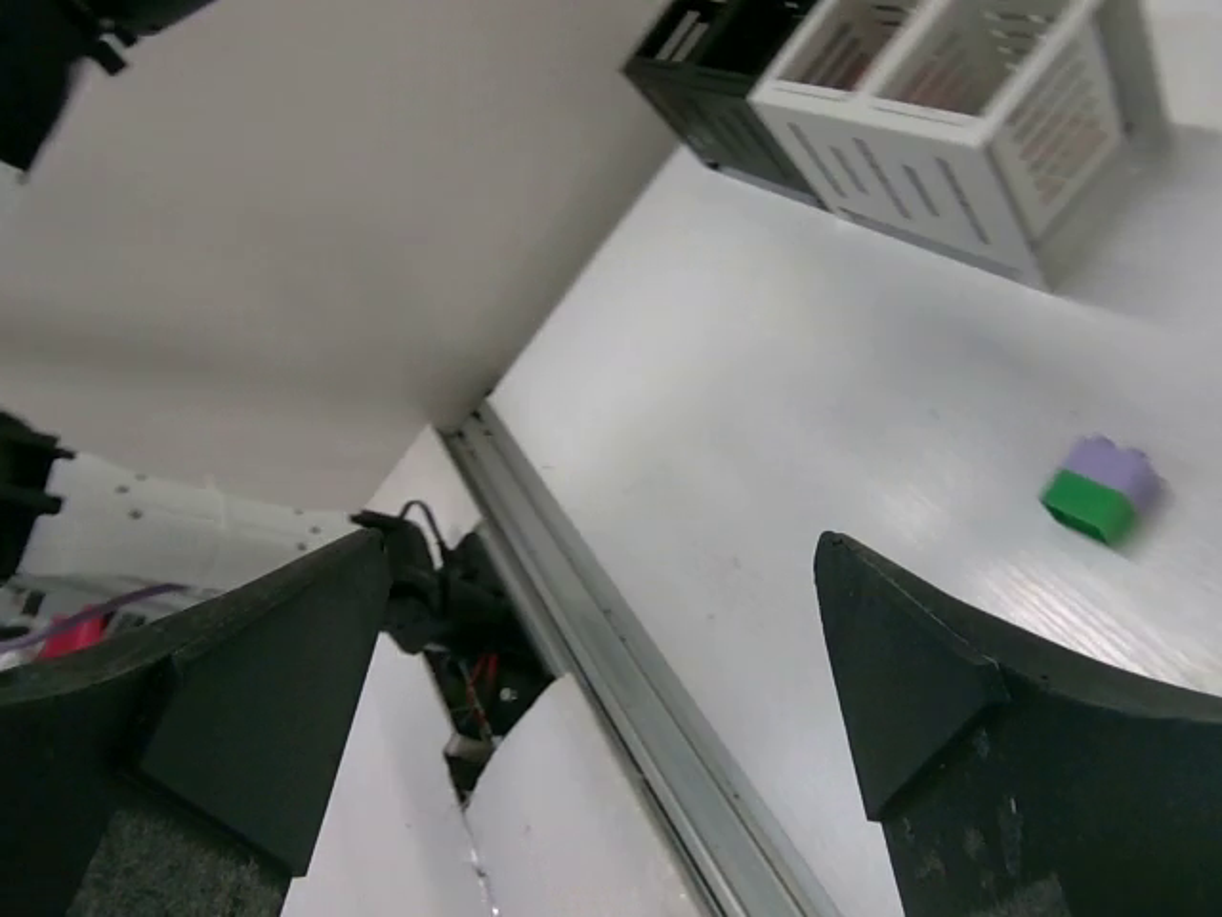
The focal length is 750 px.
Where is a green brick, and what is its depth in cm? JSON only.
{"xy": [1089, 507], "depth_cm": 35.2}
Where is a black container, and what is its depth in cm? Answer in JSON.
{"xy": [697, 65], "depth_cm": 55.1}
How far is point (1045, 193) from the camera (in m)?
0.398
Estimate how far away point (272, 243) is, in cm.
69.1
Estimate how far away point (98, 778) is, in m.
0.070
